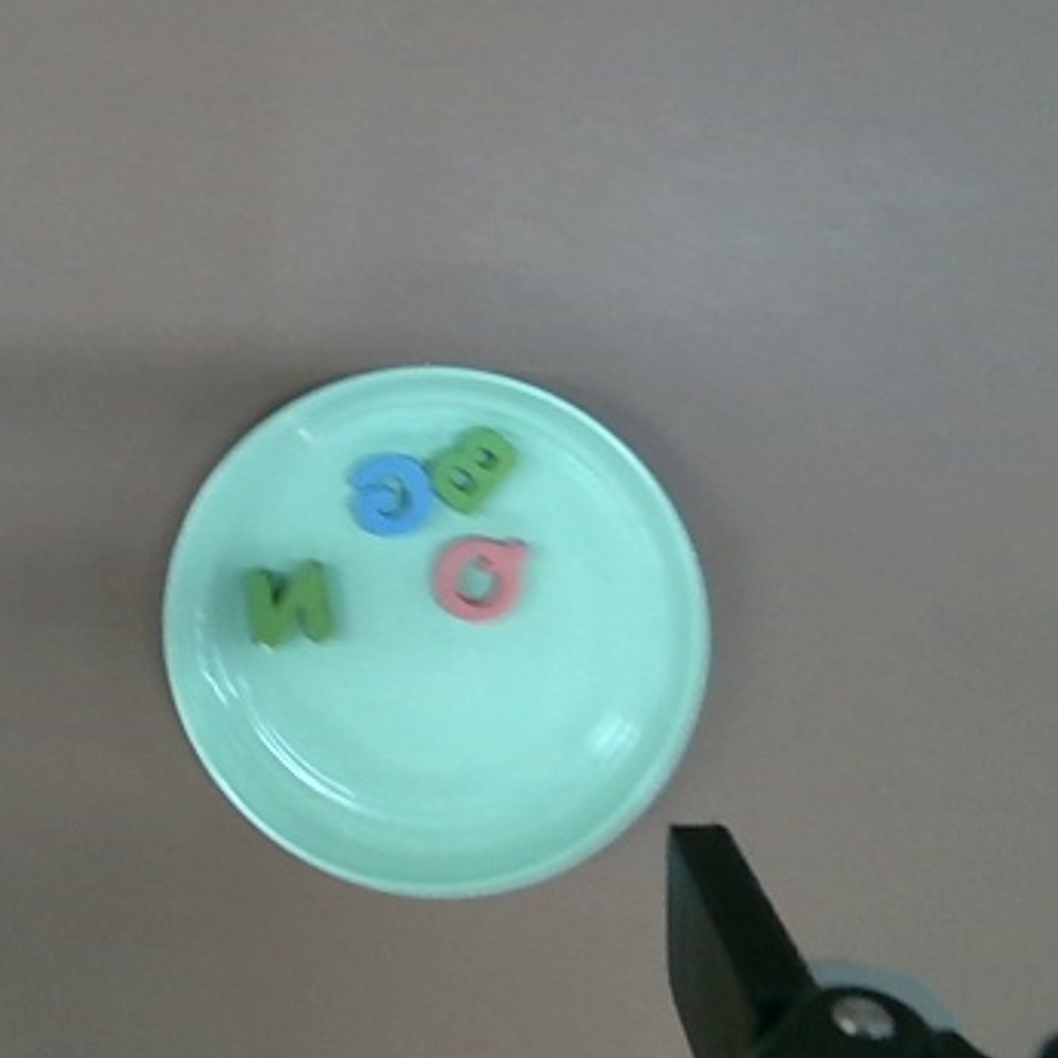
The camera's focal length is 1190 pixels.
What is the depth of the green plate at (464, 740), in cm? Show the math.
True size ~ 19.9 cm
Edges: (164, 631), (706, 631)
Apparent size = 706 - 164 = 542 px
Depth = focal length * true size / apparent size = 1190 * 19.9 / 542 = 43.7 cm
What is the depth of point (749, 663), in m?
0.451
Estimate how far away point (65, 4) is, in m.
0.448
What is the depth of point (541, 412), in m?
0.434
